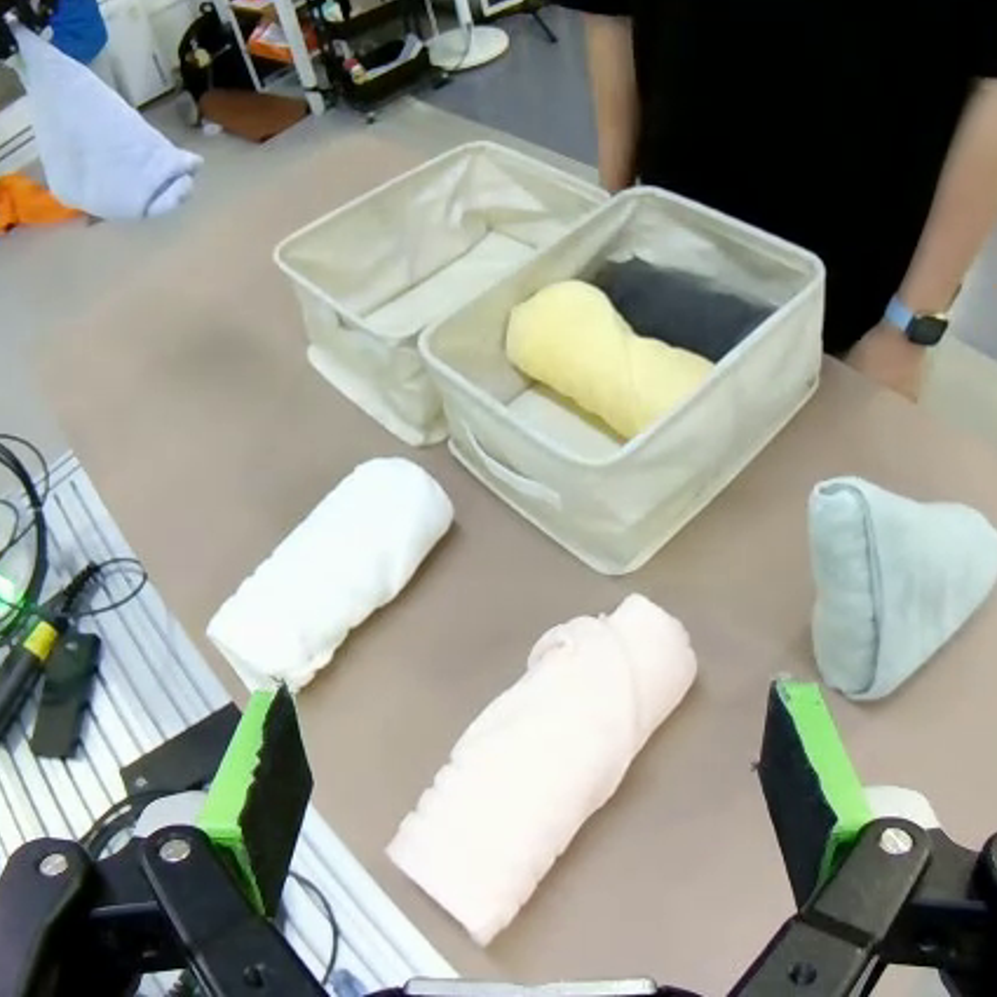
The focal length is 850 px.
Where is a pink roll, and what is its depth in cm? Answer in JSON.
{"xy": [547, 763], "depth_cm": 49.7}
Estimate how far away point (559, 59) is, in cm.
321.2
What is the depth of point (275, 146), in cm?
307.6
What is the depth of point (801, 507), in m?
0.674
